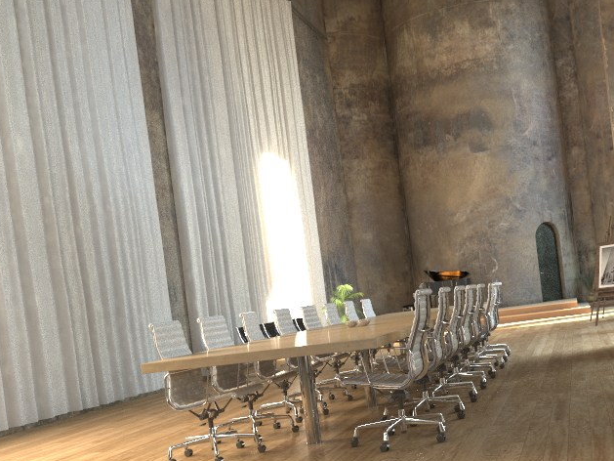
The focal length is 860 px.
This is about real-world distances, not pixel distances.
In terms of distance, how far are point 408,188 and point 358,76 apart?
366 centimetres

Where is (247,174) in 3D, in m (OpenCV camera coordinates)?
(-1.19, -1.11, 17.68)

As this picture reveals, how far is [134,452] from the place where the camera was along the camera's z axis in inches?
273

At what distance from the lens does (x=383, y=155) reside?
2654 cm

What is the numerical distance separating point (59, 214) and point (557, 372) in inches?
252

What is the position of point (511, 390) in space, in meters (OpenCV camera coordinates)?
(1.90, 1.47, 7.76)

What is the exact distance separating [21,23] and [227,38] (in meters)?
7.11

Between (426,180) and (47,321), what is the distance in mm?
16592

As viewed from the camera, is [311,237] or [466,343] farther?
[311,237]

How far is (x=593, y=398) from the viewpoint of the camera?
6.54 meters

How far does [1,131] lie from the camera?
34.0ft

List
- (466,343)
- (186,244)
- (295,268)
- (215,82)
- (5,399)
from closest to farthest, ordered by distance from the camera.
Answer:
(466,343)
(5,399)
(186,244)
(215,82)
(295,268)

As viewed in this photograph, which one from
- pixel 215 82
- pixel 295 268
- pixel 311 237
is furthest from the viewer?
pixel 311 237

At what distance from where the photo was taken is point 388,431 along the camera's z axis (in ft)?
18.0

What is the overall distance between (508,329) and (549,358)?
802cm

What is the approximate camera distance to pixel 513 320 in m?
21.5

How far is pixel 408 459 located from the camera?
16.6 ft

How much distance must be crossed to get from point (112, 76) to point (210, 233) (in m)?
3.44

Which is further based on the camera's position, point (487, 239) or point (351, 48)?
point (351, 48)

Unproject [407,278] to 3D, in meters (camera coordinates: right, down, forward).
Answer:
(3.12, 1.50, 26.48)

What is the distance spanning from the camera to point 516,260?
951 inches

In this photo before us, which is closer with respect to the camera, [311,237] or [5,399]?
[5,399]

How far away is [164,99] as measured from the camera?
583 inches
